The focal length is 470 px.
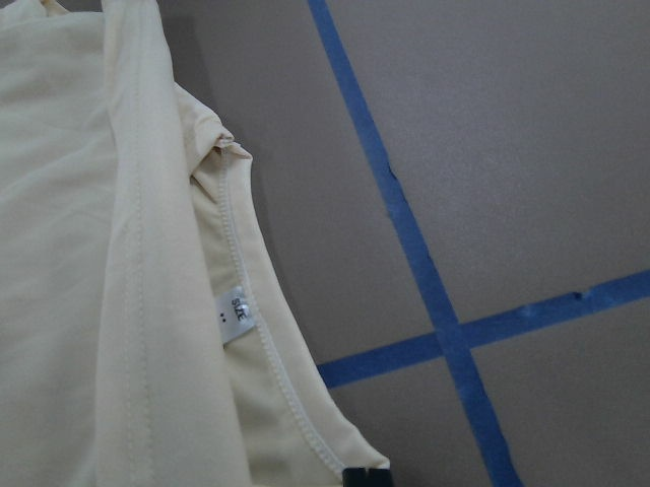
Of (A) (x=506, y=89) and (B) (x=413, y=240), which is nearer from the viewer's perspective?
(B) (x=413, y=240)

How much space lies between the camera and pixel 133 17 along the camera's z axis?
0.261 metres

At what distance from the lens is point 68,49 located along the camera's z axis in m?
0.272

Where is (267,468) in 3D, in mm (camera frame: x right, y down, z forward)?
(-21, 82, 170)

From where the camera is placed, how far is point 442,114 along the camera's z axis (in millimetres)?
230

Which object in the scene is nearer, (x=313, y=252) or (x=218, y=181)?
(x=313, y=252)

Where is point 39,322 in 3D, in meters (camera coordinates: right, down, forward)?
(-0.129, 0.036, 0.210)

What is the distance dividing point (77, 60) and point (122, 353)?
18.8 cm

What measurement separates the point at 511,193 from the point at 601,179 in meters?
0.039

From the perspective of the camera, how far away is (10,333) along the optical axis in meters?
0.210

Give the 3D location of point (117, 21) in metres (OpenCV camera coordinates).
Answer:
(-0.118, -0.124, 0.264)

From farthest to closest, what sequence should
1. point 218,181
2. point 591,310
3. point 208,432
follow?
point 218,181 > point 591,310 > point 208,432

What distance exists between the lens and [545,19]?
0.813 ft

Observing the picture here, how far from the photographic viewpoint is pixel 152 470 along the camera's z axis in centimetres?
15.3

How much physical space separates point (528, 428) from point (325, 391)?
7.2cm

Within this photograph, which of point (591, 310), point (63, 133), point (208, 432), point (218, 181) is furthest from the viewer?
point (63, 133)

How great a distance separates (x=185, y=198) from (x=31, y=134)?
0.382 ft

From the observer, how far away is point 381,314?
0.621 feet

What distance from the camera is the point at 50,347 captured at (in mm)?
204

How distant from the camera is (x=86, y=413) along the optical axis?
18.8 centimetres

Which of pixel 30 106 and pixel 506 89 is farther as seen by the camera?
pixel 30 106

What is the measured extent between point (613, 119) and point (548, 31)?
0.205ft

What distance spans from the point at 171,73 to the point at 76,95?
6.1cm
